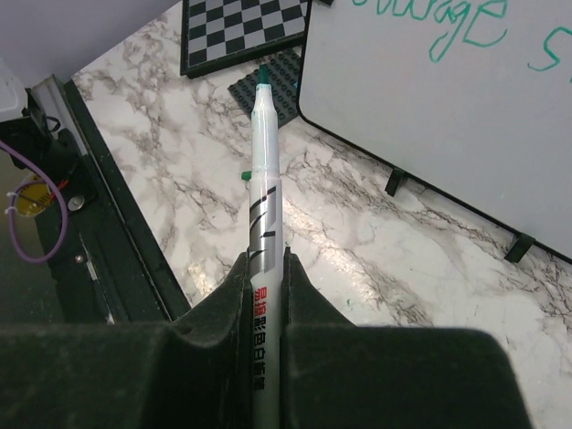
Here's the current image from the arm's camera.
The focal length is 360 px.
Q: What's the z-distance of the point at (x=23, y=157) from the camera? Tell me briefly.
A: 51.8 centimetres from the camera.
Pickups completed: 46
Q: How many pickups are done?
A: 46 pickups have been completed.
Q: How far is the whiteboard located at (x=449, y=132) from me, looking through this camera? Tell me briefly.
A: 37.6 centimetres or so.
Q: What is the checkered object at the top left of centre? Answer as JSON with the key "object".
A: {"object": "chessboard"}
Q: Depth of the point at (x=76, y=273) from the viewer? Tell me briefly.
A: Close to 51.7 centimetres.
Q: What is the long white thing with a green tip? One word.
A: Marker
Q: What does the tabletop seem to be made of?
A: White marble or marble-look material
